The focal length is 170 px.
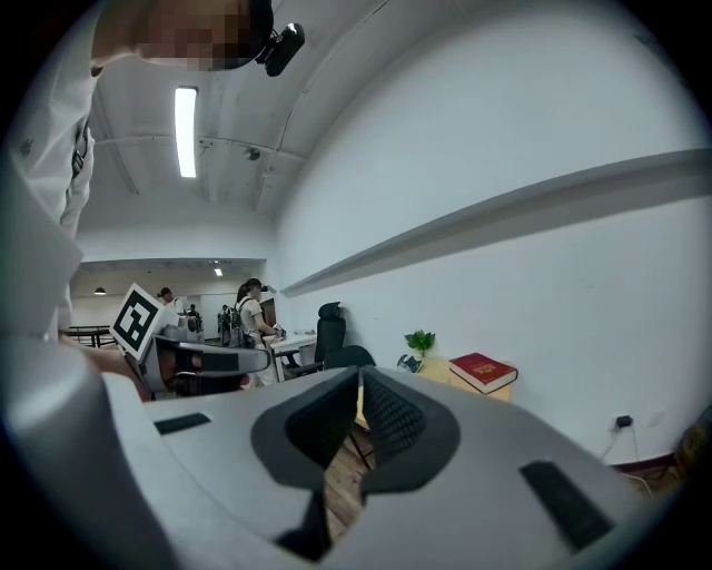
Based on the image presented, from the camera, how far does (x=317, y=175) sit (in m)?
1.749

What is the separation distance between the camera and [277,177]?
2.238 metres

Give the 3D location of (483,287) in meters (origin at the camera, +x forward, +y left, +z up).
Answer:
(0.737, -0.631, -0.017)

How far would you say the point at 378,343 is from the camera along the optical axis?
1.313 metres

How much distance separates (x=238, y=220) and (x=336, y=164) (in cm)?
244.5

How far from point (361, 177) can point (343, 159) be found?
41.3cm

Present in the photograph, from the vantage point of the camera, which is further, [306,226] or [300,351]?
[300,351]

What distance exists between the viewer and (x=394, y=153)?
3.036ft

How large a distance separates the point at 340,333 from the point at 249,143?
241.4 centimetres

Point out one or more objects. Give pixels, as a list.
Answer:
- person [250, 311]

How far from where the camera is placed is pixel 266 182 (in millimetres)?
2273

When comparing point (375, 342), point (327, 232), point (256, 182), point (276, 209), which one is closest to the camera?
point (375, 342)

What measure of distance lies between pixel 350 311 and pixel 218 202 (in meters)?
3.298

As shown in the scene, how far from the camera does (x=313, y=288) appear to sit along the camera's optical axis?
219.2cm

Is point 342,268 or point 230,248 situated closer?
point 342,268

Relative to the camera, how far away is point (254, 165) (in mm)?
1932

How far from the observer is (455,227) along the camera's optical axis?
83.4cm

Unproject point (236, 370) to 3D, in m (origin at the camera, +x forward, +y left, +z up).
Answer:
(0.141, 0.128, -0.090)
